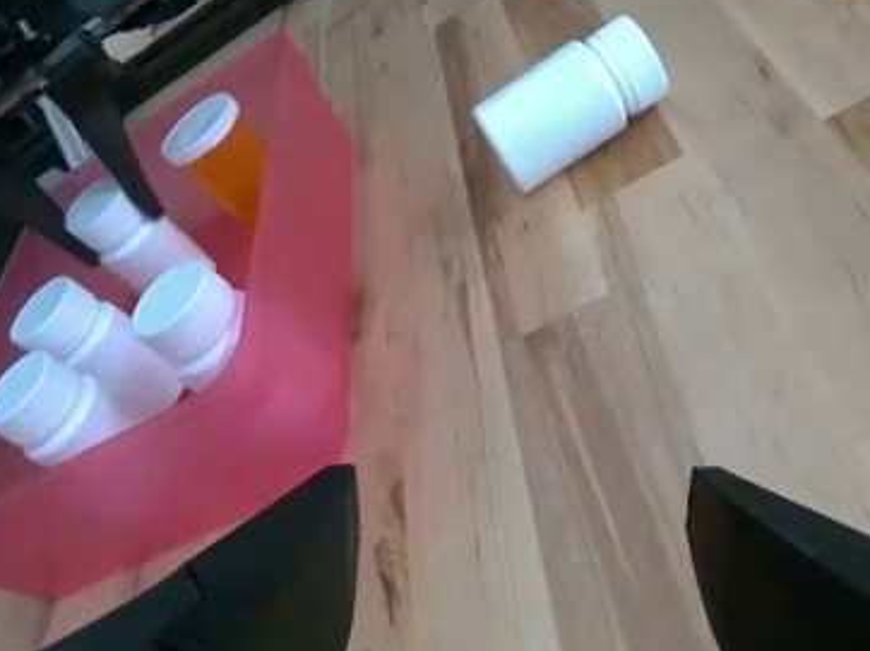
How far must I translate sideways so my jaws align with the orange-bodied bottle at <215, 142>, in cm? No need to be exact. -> left: 13 centimeters
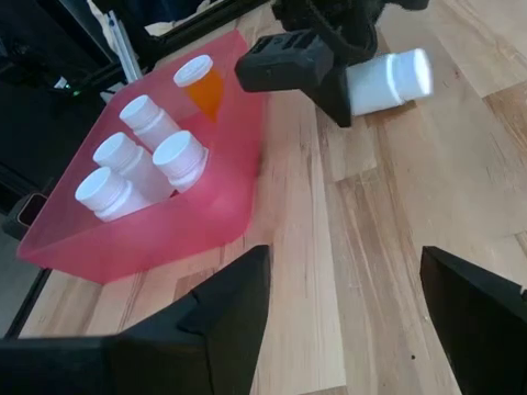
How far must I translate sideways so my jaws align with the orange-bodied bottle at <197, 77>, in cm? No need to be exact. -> left: 14 centimeters
